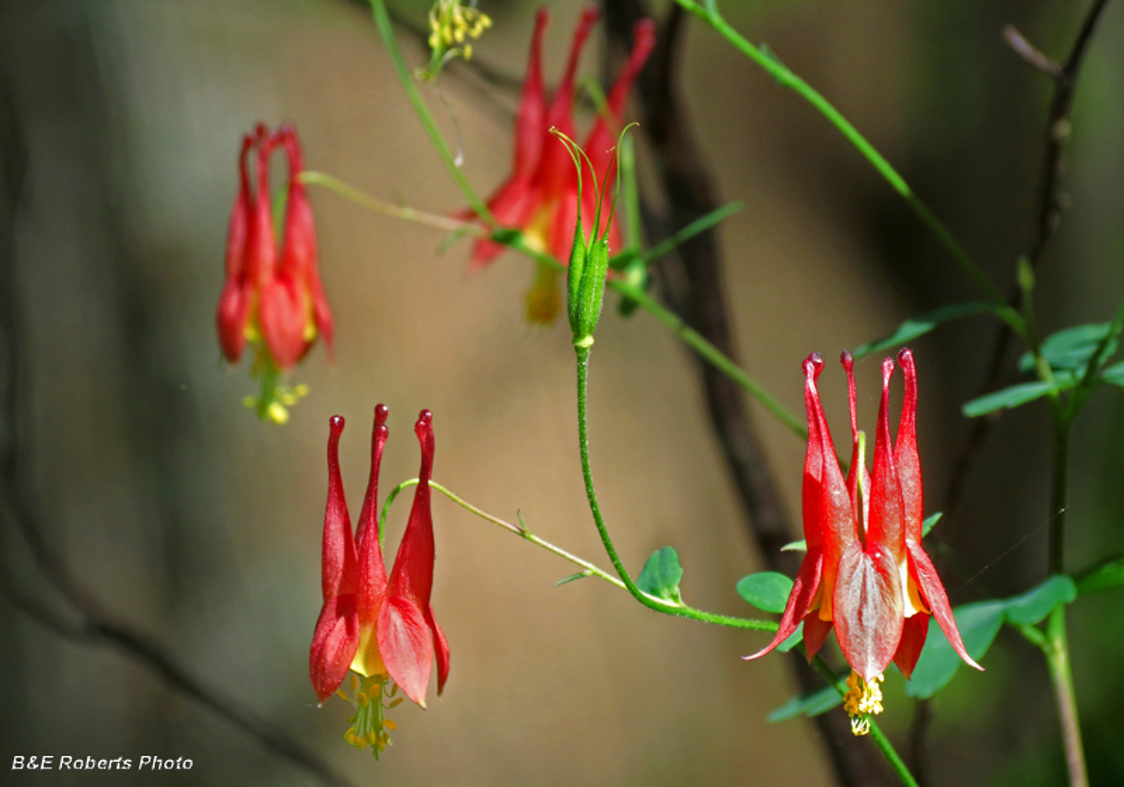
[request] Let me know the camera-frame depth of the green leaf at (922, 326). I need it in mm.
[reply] 152
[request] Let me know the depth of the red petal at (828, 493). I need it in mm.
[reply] 117
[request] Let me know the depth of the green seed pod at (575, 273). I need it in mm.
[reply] 114
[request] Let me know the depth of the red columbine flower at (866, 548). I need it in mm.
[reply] 117
